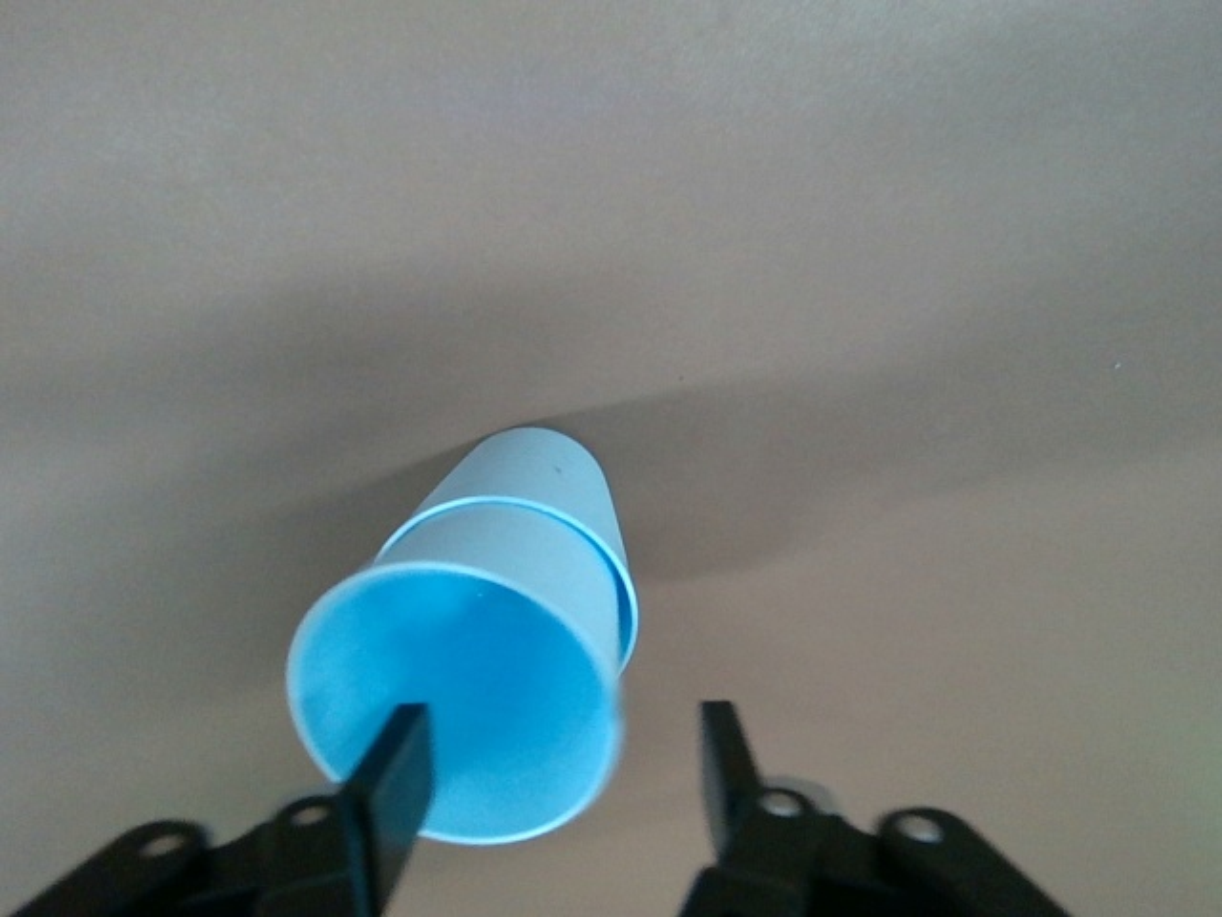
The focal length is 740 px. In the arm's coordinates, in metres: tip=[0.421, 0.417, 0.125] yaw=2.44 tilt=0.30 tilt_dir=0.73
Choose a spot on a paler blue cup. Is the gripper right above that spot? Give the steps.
Paler blue cup: at (493, 610)
Spot straight below the gripper: (567, 730)
Gap right in the picture ≈ -0.023 m
Gap up in the picture ≈ 0.007 m
Picture right, in the arm's axes = (cos(yaw), sin(yaw)) = (cos(2.44), sin(2.44)) = (-0.764, 0.645)
Picture up, in the arm's axes = (-sin(yaw), cos(yaw)) = (-0.645, -0.764)
Move = gap right × picture right + gap up × picture up = -0.023 × (-0.764, 0.645) + 0.007 × (-0.645, -0.764) = (0.013, -0.020) m
New position = tip + move = (0.421, 0.417) + (0.013, -0.020) = (0.434, 0.397) m
Length of the move = √(0.013² + (-0.020)²) = 0.024 m
Lined up (within 0.02 m)? 0.024 ≥ 0.02, so no
